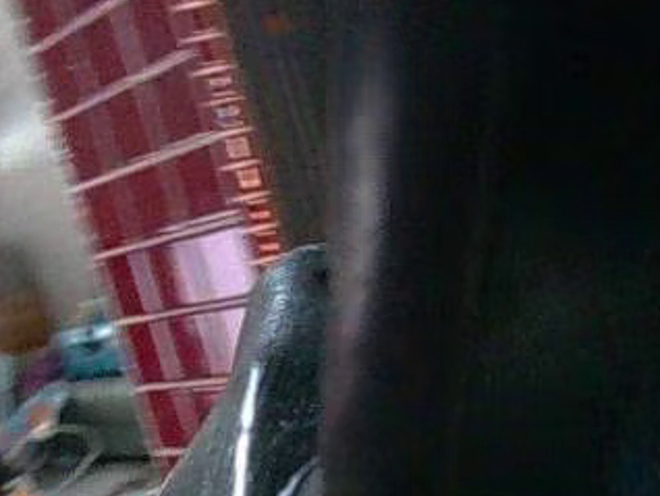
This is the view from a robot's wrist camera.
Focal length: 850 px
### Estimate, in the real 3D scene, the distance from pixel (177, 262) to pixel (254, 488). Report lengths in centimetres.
51.2

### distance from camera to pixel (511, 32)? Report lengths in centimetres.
5.4

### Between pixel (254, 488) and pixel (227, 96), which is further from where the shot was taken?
pixel (227, 96)

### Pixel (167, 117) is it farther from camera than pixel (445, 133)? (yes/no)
yes

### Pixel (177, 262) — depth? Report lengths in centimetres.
56.7

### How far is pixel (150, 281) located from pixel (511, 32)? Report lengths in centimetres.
55.5

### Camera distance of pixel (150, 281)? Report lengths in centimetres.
59.0

